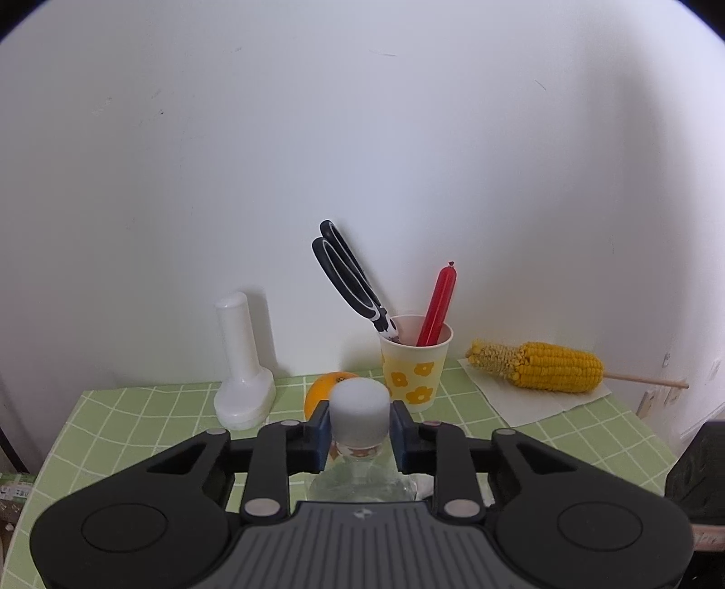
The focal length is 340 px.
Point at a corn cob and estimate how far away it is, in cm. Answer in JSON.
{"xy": [534, 364], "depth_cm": 32.3}
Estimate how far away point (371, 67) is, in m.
0.273
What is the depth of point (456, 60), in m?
0.275
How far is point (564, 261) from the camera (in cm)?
37.1
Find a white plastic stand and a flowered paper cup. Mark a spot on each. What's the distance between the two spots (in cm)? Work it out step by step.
White plastic stand: at (243, 399), depth ≈ 30.4 cm
Flowered paper cup: at (411, 369), depth ≈ 29.9 cm
Offset in the image plane ≈ 16.3 cm
Depth offset = 30.4 - 29.9 = 0.5 cm
Straight-line distance = sqrt(offset in the image plane^2 + depth offset^2) = sqrt(16.3^2 + 0.5^2) = 16.3 cm
